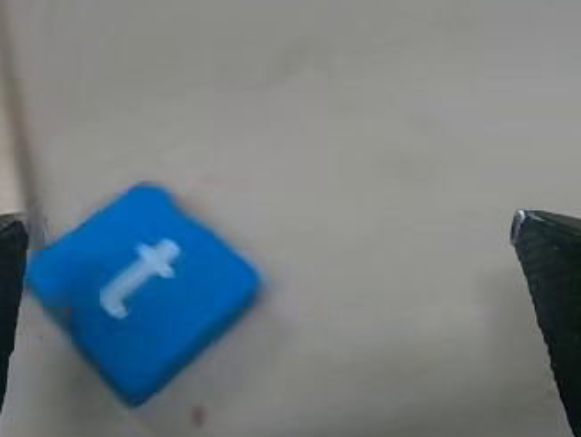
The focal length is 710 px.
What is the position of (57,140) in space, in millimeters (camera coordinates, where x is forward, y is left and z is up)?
(138, 47, 16)

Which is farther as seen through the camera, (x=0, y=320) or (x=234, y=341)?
(x=234, y=341)

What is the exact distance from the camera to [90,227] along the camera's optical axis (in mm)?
122

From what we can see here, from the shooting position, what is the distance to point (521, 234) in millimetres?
104

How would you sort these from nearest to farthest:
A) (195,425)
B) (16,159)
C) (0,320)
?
(0,320), (195,425), (16,159)

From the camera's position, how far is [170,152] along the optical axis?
13.8 centimetres

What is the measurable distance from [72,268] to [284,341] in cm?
3.7

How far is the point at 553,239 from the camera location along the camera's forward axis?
0.314ft

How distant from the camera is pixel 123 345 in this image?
110 mm

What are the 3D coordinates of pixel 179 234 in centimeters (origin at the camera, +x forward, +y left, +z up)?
(12.2, 2.0, -0.3)

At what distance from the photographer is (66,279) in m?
0.115

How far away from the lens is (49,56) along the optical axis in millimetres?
150

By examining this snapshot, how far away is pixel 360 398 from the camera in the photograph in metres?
0.114

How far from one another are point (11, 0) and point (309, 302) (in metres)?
0.103

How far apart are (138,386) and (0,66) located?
3.20 inches

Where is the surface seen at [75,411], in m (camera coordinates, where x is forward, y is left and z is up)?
(0.108, 0.033, -0.030)

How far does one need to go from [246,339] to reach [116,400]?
2.3 centimetres

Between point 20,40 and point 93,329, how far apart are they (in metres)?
0.078

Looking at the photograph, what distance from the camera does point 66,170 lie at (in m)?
0.134

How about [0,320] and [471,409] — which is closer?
[0,320]

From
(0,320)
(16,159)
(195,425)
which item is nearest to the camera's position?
(0,320)
